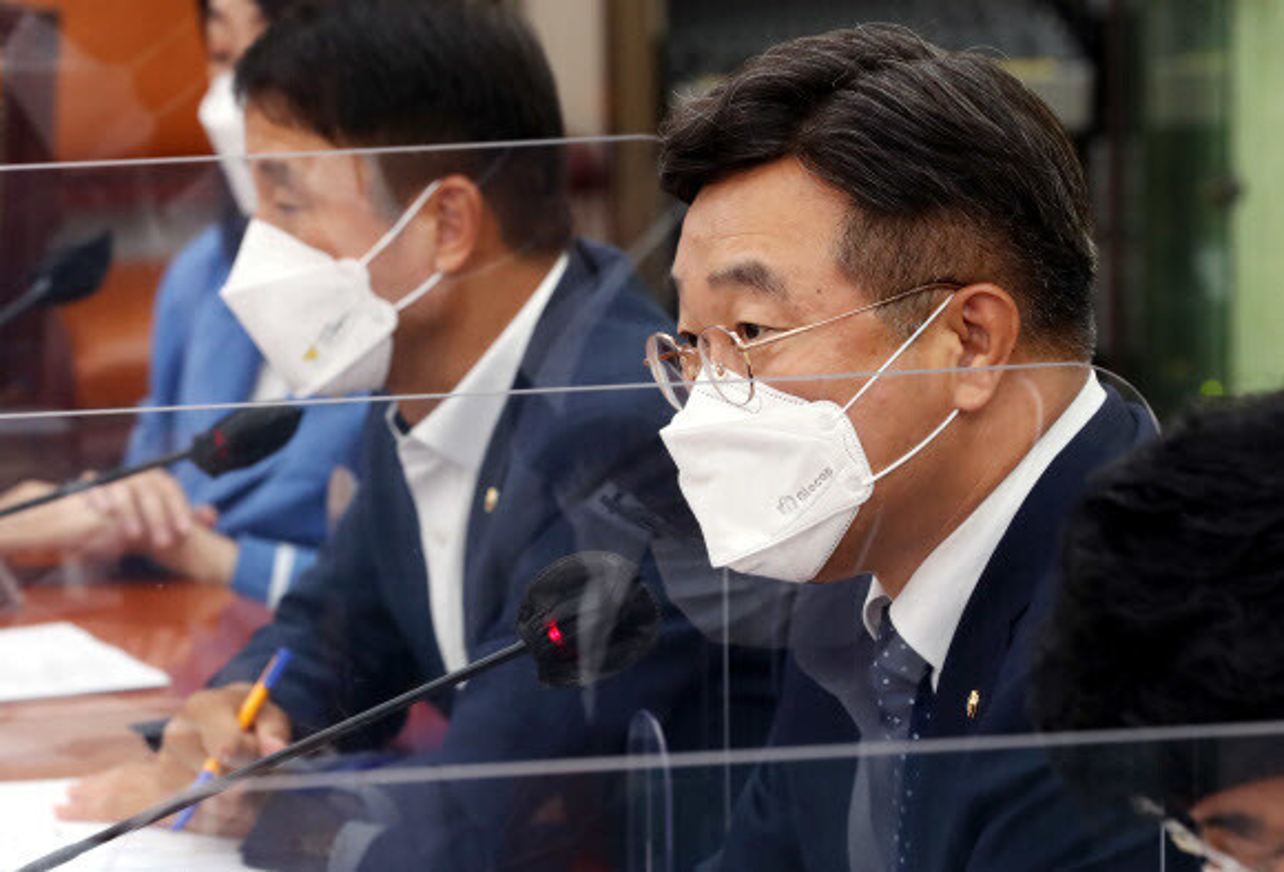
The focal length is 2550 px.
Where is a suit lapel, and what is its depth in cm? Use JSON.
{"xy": [512, 434], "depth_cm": 133.8}
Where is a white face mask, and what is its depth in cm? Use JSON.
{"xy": [775, 474], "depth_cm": 125.4}
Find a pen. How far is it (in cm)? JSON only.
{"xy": [244, 722], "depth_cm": 142.1}
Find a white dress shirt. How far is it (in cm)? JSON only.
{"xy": [459, 463], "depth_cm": 137.0}
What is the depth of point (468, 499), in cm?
141.4
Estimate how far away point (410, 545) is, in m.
1.425
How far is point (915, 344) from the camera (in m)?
1.282
